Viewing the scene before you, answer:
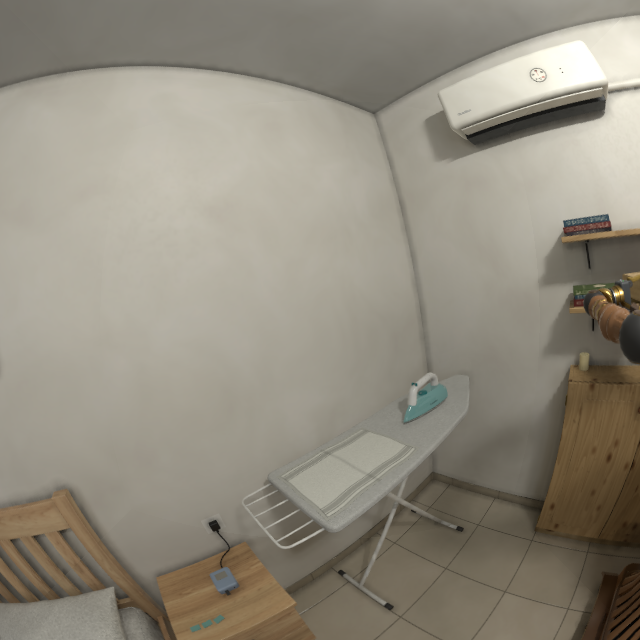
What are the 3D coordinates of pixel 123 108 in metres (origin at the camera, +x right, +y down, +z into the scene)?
(-0.708, -0.762, 0.621)

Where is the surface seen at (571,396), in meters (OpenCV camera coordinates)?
(1.022, 0.311, 0.780)

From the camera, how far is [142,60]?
594mm

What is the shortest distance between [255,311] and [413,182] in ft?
3.755

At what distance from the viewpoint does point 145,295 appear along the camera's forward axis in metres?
0.732

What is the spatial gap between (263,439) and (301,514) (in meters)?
0.450

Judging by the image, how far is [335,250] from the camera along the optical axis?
1188 millimetres

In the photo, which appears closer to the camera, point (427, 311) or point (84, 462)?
point (84, 462)

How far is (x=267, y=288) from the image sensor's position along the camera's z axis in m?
0.989

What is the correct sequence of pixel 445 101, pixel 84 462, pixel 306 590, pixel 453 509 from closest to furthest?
pixel 84 462, pixel 445 101, pixel 306 590, pixel 453 509

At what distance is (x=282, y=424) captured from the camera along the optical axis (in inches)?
39.61

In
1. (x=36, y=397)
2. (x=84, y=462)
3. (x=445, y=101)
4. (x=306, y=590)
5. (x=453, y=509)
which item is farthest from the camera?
(x=453, y=509)

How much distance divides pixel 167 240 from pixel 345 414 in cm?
99.7

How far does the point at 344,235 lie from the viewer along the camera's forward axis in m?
1.224

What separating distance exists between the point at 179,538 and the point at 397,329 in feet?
4.561

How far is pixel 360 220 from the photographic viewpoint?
1.292 m

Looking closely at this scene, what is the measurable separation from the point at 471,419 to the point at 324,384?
96.9cm

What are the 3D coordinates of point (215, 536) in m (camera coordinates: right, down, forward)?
(-0.402, 0.832, 0.796)

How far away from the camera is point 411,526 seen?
131.0 centimetres

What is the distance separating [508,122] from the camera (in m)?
0.797

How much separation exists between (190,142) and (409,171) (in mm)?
1162

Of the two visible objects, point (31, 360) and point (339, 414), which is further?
point (339, 414)
